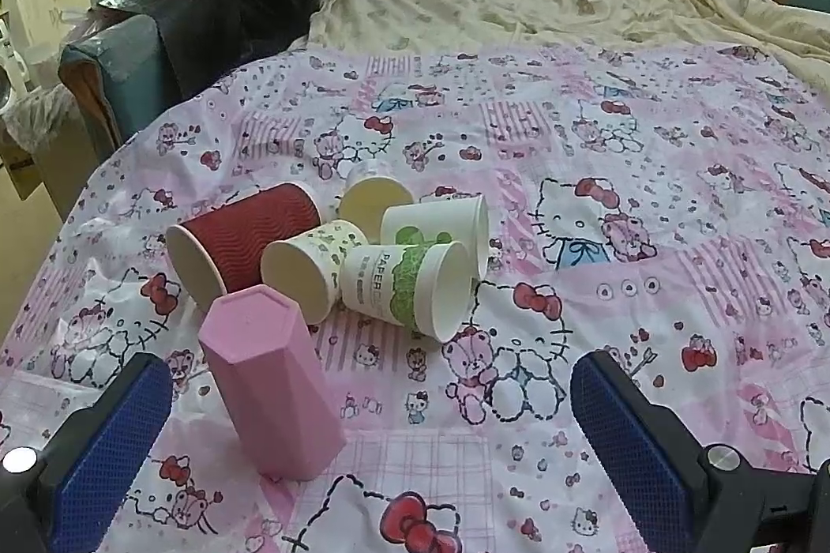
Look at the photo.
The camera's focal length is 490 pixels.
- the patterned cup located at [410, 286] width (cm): 6
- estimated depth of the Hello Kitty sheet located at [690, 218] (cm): 40
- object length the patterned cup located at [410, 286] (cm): 10
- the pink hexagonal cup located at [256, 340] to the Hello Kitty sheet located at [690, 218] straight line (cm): 42
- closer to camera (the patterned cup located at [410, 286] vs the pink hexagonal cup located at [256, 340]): pink hexagonal cup
